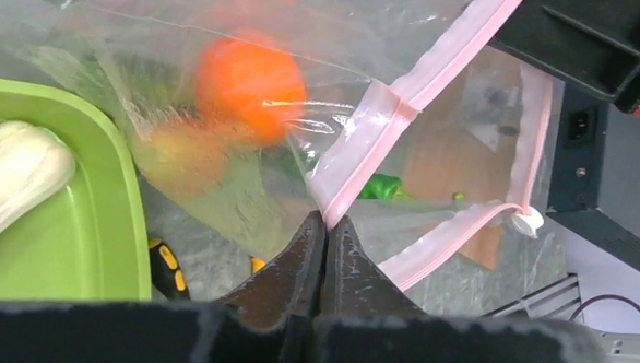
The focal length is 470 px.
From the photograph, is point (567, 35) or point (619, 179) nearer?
point (567, 35)

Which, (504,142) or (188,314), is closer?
(188,314)

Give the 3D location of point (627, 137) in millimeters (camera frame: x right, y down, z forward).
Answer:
(233, -33, 339)

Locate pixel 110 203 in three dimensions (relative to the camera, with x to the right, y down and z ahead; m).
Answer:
(-0.157, 0.017, 0.366)

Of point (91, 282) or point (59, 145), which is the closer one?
point (59, 145)

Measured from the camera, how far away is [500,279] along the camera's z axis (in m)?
0.723

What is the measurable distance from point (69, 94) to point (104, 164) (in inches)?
2.24

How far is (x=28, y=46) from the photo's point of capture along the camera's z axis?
0.373 meters

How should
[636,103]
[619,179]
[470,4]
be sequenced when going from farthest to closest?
[619,179] → [636,103] → [470,4]

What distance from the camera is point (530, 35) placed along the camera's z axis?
20.4cm

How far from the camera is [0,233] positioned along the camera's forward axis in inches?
14.21

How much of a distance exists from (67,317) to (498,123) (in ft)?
0.811

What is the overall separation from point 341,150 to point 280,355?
104mm

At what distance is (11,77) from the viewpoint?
1.223ft

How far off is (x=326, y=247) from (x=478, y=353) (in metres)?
0.083

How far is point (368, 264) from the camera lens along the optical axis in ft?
0.328

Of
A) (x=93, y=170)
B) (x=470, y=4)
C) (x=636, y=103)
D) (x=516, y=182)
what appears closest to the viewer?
(x=470, y=4)

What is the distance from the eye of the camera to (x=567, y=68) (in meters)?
0.209

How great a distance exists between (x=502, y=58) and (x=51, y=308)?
0.247 meters

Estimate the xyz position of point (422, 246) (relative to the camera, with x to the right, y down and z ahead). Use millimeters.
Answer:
(44, 28, 198)

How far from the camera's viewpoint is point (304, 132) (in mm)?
162

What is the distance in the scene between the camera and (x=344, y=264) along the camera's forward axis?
9.9cm

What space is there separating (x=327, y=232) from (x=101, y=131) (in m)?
0.267
